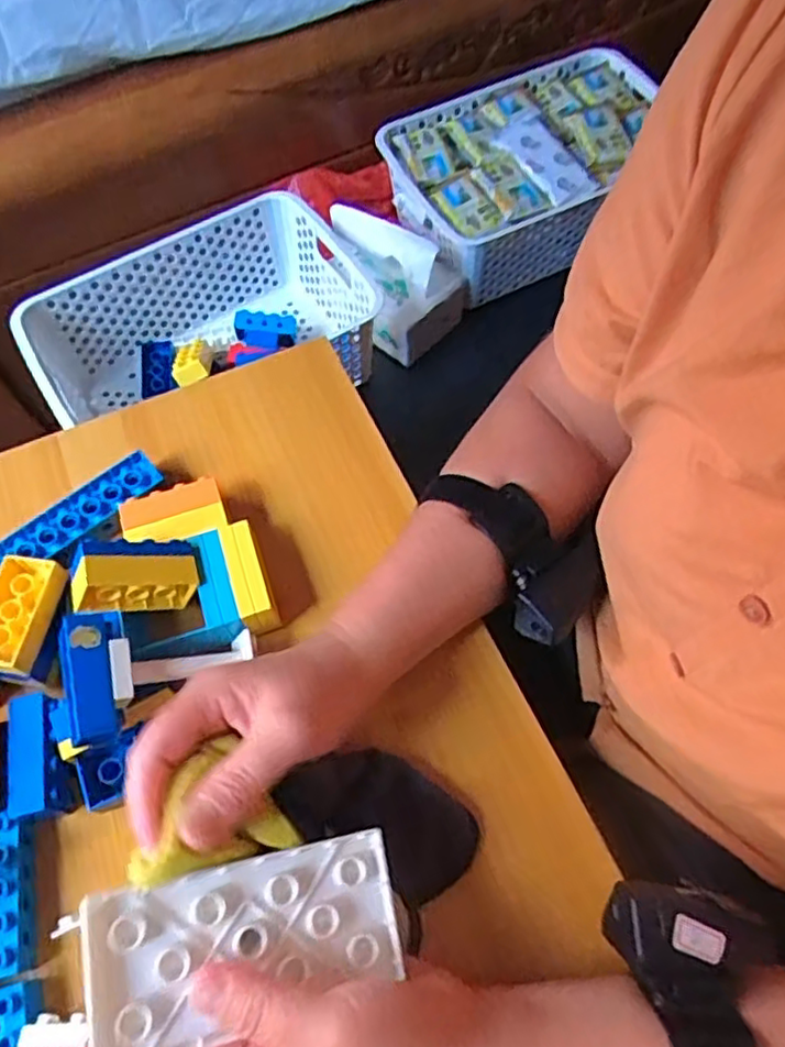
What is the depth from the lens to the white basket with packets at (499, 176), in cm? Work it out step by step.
Edge pixels: (391, 191), (657, 91)
Actual size across the view ~ 31.7 cm
Apparent size = sqrt((657 - 391)**2 + (191 - 91)**2) = 284 px
Focal length ~ 710 px
Depth = focal length * actual size / apparent size = 710 * 31.7 / 284 = 79.2 cm
